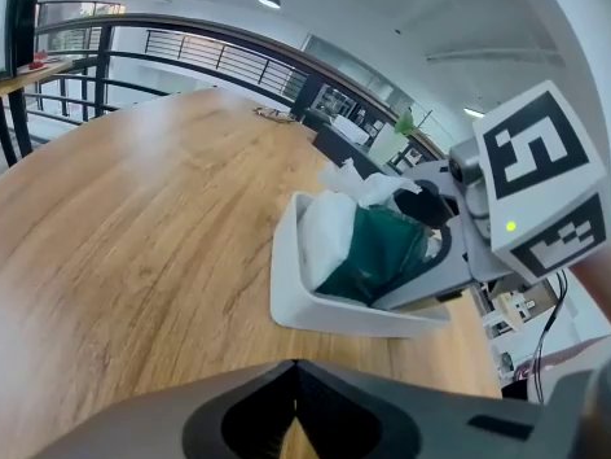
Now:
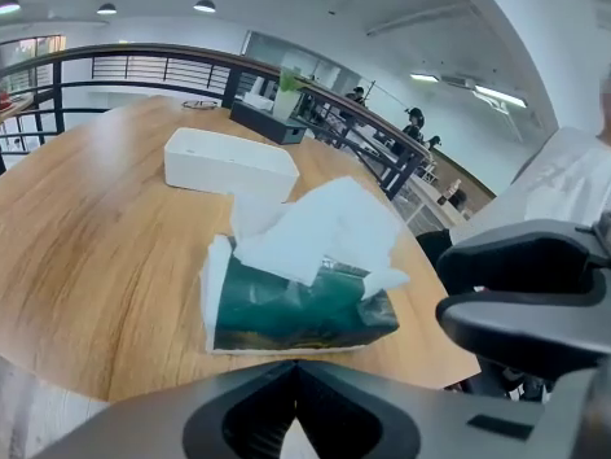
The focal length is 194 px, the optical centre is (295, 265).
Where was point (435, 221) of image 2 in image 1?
hidden
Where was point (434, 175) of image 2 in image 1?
hidden
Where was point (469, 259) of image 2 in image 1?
moved
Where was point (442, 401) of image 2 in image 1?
on the gripper
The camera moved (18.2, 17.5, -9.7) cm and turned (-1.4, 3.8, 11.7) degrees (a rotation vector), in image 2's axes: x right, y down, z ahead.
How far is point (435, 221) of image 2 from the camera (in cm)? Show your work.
Same point in image 1: hidden, so can't triangulate
Depth by eye ~ 367.3 cm
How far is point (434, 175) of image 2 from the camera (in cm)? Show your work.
Same point in image 1: hidden, so can't triangulate
Depth by eye ~ 409.3 cm
